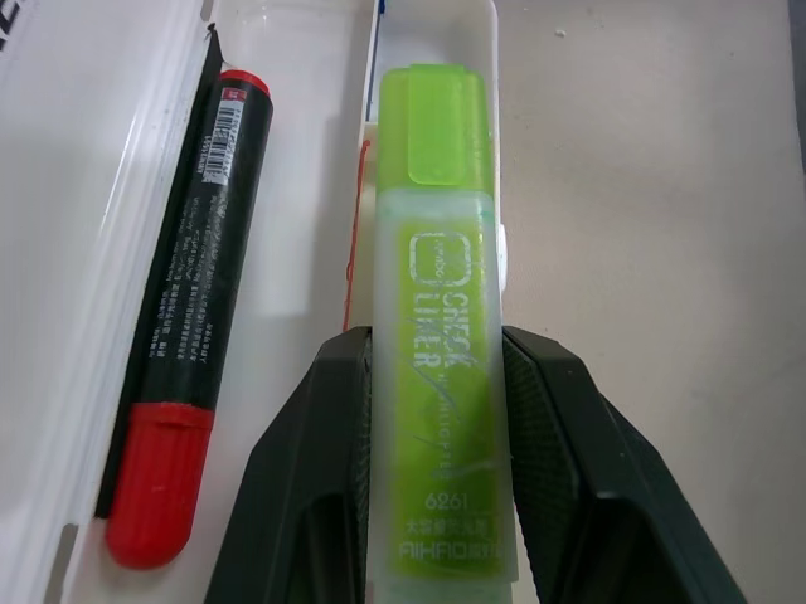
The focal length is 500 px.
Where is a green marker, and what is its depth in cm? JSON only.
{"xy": [441, 516], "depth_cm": 7.9}
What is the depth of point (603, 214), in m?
0.142
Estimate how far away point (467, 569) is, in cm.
7.7
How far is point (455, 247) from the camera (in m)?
0.094
